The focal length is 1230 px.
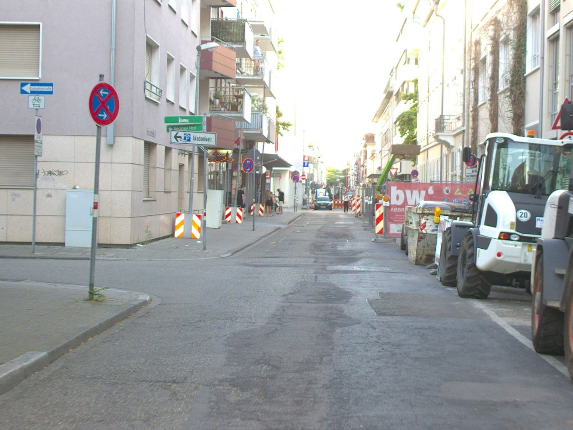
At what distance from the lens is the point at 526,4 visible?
42.6 m

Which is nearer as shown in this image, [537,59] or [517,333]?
[517,333]

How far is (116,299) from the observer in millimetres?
15718

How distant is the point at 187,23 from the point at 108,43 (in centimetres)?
844

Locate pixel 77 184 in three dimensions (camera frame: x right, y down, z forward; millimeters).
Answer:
(-5211, -762, 30494)

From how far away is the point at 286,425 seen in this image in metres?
7.74

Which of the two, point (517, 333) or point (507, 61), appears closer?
point (517, 333)

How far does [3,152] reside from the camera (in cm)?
3098

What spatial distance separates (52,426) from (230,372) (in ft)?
8.13

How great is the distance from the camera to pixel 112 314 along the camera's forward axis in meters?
14.0

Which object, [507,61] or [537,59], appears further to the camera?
[507,61]

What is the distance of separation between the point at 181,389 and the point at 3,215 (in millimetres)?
22528

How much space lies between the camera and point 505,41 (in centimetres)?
4988

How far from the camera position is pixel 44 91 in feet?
94.0

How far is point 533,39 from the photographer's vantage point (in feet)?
140

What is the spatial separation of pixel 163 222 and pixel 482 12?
2782 centimetres

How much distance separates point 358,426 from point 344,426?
93 mm

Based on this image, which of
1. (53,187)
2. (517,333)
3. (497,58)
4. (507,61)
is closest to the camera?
(517,333)

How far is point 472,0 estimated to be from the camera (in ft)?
211

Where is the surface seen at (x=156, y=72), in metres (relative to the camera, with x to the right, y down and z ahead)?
(-3.42, -3.71, 32.24)

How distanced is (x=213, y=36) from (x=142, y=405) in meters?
37.0

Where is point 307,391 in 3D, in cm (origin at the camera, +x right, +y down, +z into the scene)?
(15, 129, 903)

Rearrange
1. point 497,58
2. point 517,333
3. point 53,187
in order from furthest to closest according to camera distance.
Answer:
point 497,58
point 53,187
point 517,333
